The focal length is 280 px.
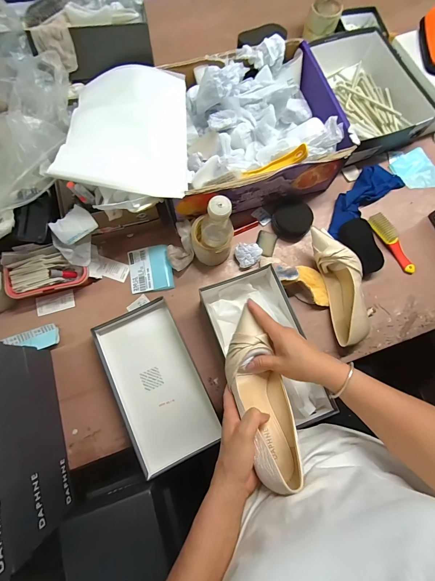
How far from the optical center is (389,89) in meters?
0.744

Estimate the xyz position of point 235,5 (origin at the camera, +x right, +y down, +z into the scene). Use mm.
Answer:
(58, -937, 930)

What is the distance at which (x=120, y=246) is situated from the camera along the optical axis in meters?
0.659

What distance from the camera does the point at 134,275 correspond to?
2.097 feet

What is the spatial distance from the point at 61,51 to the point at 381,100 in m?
0.769

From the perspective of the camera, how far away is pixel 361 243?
645mm

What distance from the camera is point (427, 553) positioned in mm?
188

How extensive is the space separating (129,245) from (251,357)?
1.308 ft

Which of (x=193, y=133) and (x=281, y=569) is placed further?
(x=193, y=133)

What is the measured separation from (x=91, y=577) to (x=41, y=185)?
0.676 meters

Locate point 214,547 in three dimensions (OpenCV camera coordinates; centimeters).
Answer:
(-0.3, 28.3, 31.2)

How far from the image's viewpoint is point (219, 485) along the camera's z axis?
1.112 feet

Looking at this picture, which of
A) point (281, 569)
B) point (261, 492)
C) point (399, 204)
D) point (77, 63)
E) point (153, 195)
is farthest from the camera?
point (399, 204)

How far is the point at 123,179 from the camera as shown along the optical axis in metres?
0.519

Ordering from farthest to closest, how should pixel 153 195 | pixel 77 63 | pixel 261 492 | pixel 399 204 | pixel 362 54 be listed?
pixel 362 54
pixel 399 204
pixel 77 63
pixel 153 195
pixel 261 492

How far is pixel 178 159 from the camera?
54.1 cm

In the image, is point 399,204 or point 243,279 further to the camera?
point 399,204

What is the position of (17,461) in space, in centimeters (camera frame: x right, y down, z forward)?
(-28.5, 24.3, 40.2)

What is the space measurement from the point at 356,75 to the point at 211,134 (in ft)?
1.593

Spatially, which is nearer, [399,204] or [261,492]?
[261,492]

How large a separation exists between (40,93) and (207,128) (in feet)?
1.099

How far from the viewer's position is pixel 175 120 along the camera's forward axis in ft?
1.872

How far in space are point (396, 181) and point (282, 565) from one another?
78.8cm
